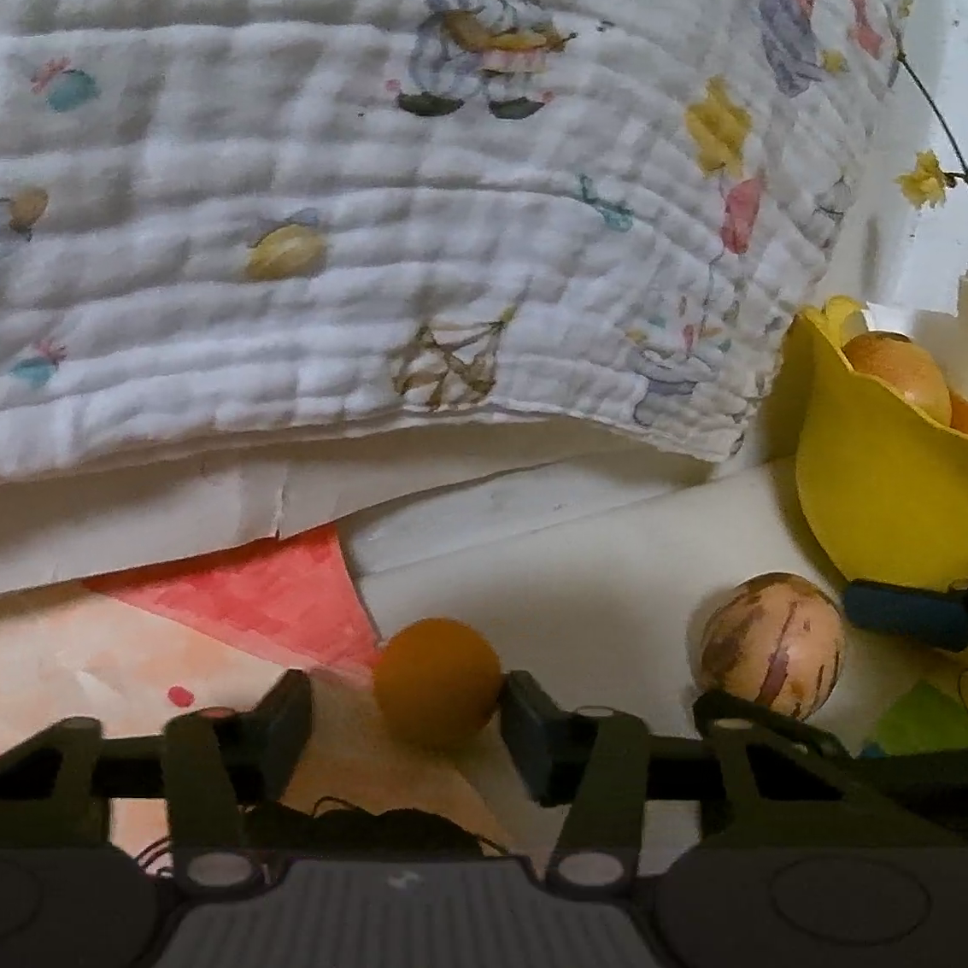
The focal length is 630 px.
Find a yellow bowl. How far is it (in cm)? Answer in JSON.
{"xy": [909, 500], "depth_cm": 17.6}
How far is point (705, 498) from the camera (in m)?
0.275
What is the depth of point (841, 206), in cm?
17.2
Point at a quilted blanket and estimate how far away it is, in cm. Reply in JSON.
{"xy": [45, 207], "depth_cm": 8.8}
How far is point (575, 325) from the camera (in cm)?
15.8
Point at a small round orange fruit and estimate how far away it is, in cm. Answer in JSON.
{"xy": [439, 677], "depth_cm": 15.1}
